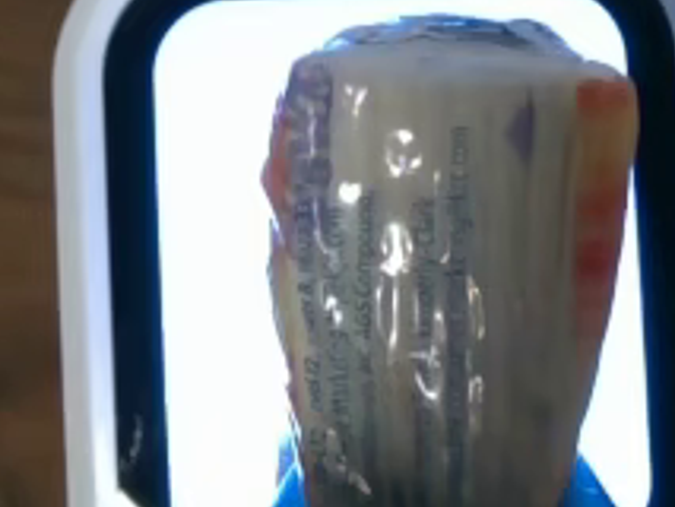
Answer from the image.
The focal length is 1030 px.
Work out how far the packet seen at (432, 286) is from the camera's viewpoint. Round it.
7cm
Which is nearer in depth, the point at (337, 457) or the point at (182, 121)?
the point at (337, 457)
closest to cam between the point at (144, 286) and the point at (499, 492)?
the point at (499, 492)
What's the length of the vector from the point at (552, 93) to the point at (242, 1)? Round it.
7cm
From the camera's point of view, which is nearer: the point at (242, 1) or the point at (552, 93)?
the point at (552, 93)
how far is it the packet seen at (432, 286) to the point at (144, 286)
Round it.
7cm
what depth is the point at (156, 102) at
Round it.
13cm
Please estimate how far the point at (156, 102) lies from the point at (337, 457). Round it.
7cm
